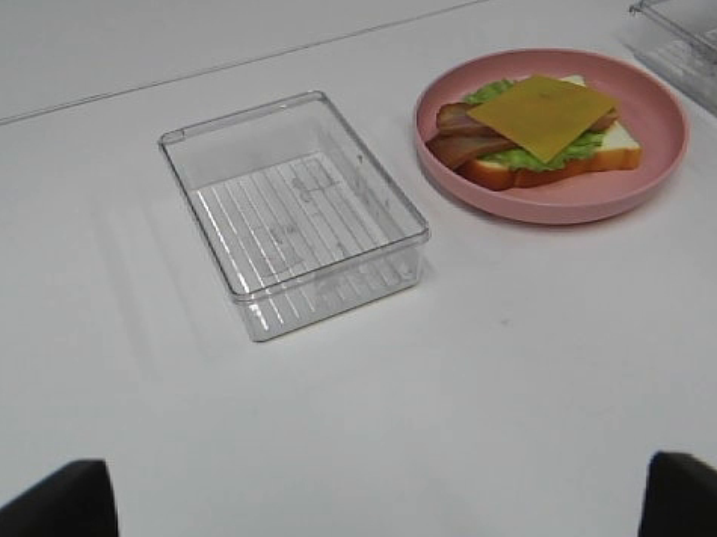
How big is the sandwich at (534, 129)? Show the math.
True size ≈ 14.7 cm
Opposite edges: (430, 149), (618, 114)
Size in the image = √((618 - 430)² + (149 - 114)²) = 191 px
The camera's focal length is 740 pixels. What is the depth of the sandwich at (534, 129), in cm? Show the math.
Depth = focal length · true size / size in the image = 740 · 14.7 / 191 = 57.0 cm
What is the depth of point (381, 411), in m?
0.439
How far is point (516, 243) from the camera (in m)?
0.530
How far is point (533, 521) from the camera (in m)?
0.388
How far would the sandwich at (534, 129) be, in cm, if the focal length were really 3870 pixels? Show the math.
Depth = focal length · true size / size in the image = 3870 · 14.7 / 191 = 297.8 cm
